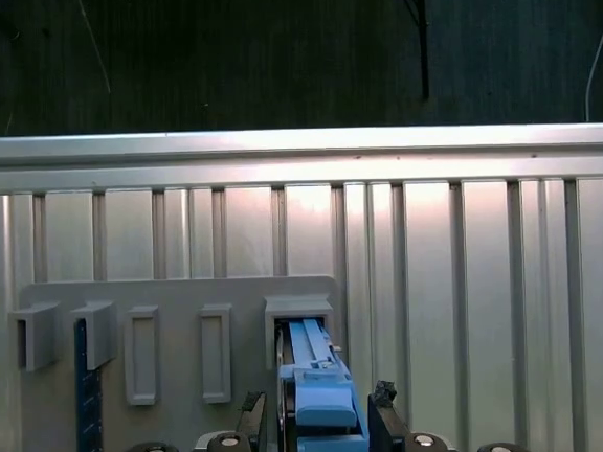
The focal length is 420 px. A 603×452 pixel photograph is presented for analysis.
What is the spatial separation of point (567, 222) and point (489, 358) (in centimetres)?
10.8

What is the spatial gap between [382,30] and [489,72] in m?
0.318

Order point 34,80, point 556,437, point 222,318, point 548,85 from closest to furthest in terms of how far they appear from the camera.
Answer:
point 222,318, point 556,437, point 34,80, point 548,85

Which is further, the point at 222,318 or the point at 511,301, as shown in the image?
the point at 511,301

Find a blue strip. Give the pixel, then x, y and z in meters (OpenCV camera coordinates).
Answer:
(88, 397), at (-0.128, 0.102, 0.241)

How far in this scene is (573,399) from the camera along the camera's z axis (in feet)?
0.920

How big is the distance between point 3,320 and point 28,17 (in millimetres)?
1155

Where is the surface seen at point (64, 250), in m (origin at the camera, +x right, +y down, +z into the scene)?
(-0.156, 0.016, 0.267)

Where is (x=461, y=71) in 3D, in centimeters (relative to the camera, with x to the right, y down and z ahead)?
(43.7, -42.3, 114.5)

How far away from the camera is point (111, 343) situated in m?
0.254

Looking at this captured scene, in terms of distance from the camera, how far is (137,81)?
1.084 metres

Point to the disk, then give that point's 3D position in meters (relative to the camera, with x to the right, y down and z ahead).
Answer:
(311, 351), at (0.004, 0.052, 0.170)

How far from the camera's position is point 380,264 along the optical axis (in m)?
0.277

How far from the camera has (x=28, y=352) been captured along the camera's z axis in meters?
0.234

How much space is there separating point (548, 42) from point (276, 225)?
4.096 feet

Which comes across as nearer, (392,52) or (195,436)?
(195,436)

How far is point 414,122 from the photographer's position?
1.124 meters

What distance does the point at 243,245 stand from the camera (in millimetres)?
273

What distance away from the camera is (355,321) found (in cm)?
27.3
